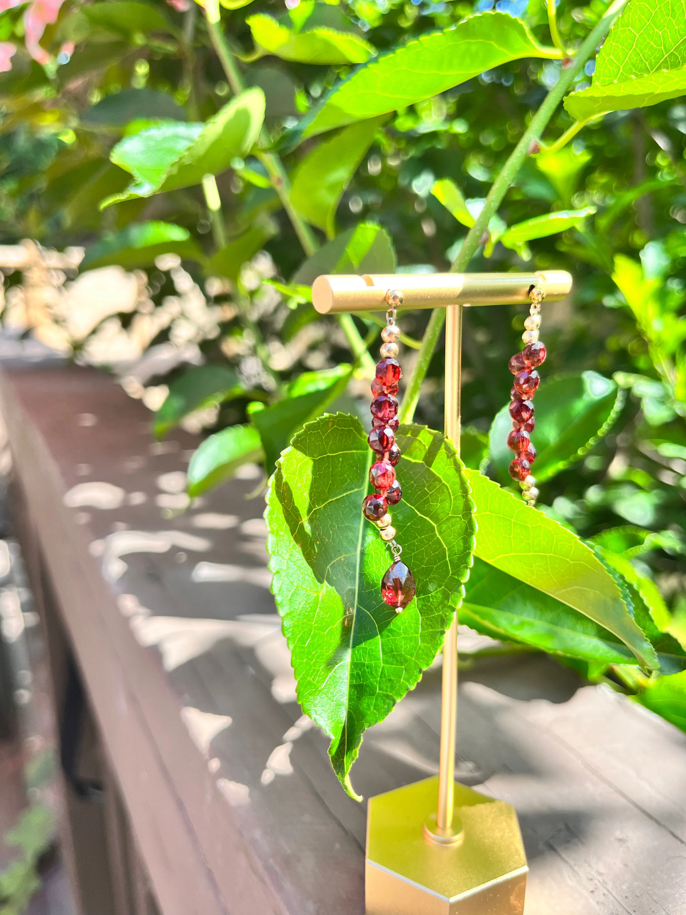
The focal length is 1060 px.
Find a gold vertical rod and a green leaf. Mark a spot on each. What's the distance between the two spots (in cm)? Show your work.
Gold vertical rod: pixel (451, 634), depth ≈ 21.8 cm
Green leaf: pixel (353, 570), depth ≈ 20.0 cm
Difference across the image ≈ 2.5 cm
Depth difference = 21.8 − 20.0 = 1.8 cm
Distance = √(difference across the image² + depth difference²) = √(2.5² + 1.8²) = 3.1 cm
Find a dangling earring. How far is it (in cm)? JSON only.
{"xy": [387, 459], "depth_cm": 18.5}
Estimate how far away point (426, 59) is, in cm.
21.7
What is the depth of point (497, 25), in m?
0.213
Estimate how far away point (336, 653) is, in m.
0.193
